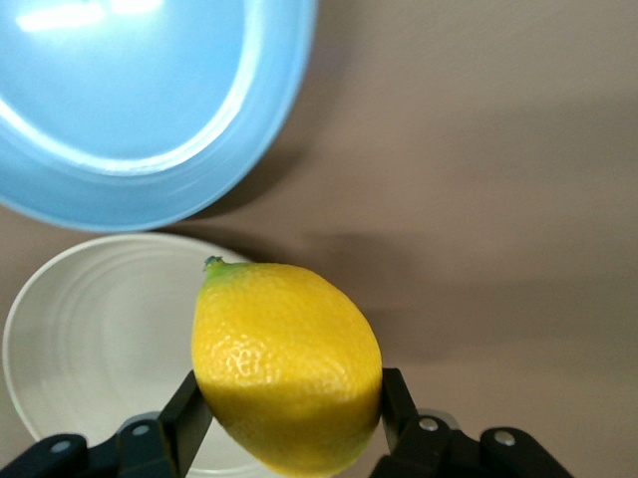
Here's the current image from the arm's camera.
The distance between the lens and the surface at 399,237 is 18.8 cm.
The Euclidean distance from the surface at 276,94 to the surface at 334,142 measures 3.5 cm.
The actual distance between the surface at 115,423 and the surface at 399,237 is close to 20.9 cm.
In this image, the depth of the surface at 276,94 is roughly 15.2 cm.
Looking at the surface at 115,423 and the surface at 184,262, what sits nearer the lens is the surface at 184,262.
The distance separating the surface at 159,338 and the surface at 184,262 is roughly 5.6 cm.
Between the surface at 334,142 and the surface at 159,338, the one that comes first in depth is the surface at 334,142.
